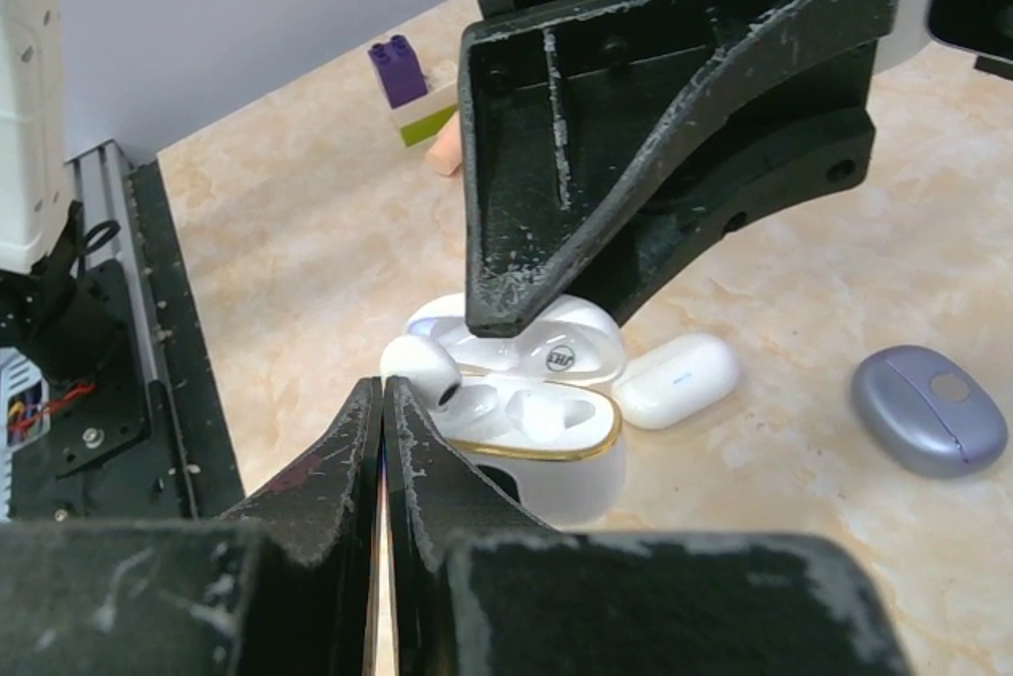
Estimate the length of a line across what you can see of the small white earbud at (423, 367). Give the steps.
Physical size ≈ 1.8 cm
Opposite edges: (387, 345), (456, 388)
Size in the image = √((456 − 387)² + (388 − 345)²) = 81 px
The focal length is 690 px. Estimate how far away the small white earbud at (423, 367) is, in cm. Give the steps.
Depth = focal length × physical size / size in the image = 690 × 1.8 / 81 = 15.3 cm
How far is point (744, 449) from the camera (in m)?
0.343
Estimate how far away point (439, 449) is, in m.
0.102
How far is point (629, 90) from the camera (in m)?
0.173
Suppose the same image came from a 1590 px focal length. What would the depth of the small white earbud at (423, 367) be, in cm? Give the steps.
Depth = focal length × physical size / size in the image = 1590 × 1.8 / 81 = 35.3 cm
